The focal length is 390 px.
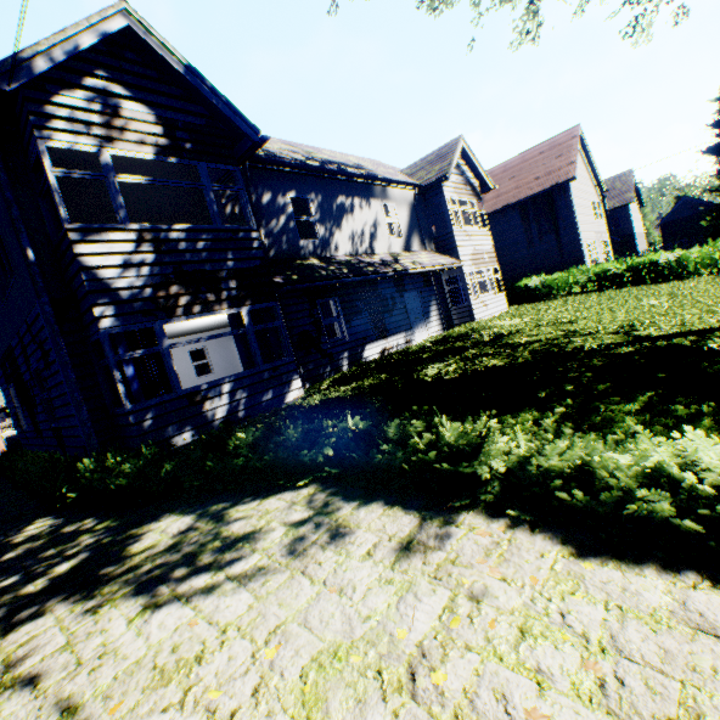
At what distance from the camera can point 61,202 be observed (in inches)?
276

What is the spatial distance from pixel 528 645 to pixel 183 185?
9942 millimetres

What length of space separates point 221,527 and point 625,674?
3969 millimetres

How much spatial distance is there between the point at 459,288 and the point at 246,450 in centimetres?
1546

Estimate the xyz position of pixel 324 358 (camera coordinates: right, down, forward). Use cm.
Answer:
(-117, -7, 1263)

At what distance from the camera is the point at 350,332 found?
13.7 metres

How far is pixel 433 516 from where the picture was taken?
3.98m

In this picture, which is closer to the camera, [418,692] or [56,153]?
[418,692]

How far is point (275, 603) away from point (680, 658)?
2.70 metres

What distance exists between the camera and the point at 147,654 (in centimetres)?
292

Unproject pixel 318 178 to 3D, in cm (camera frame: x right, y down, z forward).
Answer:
(-147, -637, 1361)

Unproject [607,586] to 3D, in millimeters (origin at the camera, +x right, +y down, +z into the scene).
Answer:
(1738, 1591, 2742)

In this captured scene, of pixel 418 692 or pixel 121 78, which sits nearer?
pixel 418 692

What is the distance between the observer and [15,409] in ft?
44.2

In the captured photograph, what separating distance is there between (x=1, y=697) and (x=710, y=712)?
446cm

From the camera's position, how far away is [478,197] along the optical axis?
20591 millimetres

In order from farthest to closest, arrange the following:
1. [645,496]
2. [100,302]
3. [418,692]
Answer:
[100,302] > [645,496] > [418,692]

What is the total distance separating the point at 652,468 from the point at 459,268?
15877mm

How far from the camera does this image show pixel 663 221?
146ft

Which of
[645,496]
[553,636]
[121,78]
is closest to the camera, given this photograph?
[553,636]

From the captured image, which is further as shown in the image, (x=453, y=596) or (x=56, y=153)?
(x=56, y=153)

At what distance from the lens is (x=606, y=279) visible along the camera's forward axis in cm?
2223

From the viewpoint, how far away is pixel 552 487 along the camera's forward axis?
3542mm
